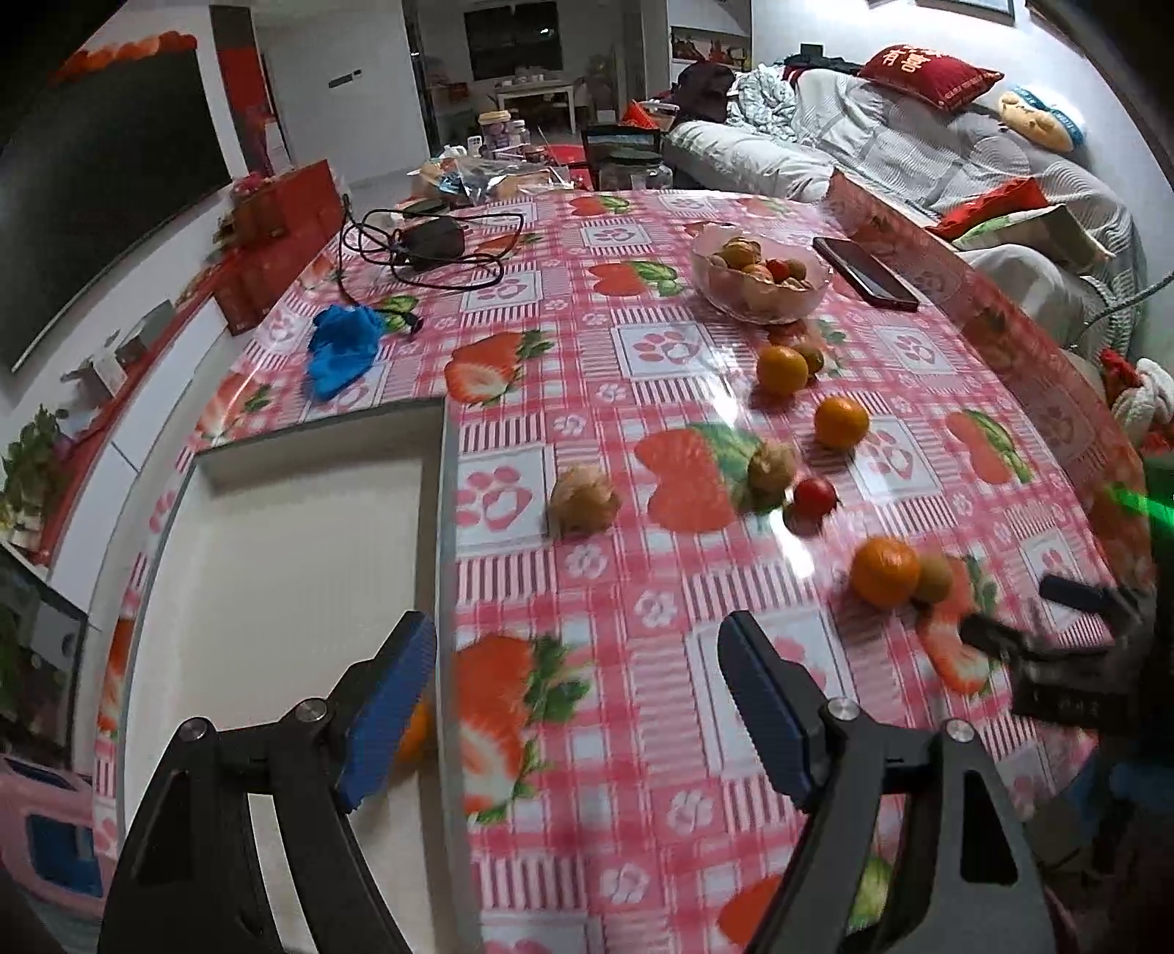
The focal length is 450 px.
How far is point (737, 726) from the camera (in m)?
0.164
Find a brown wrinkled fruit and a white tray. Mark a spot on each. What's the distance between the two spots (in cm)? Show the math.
Brown wrinkled fruit: pixel (585, 501), depth: about 21.5 cm
White tray: pixel (303, 538), depth: about 23.4 cm
Gap in the image plane: about 16.9 cm
Depth gap = 23.4 - 21.5 = 1.9 cm
Distance = sqrt(gap in the image plane^2 + depth gap^2) = sqrt(16.9^2 + 1.9^2) = 17.0 cm
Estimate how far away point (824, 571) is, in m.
0.202
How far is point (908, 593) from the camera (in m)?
0.166
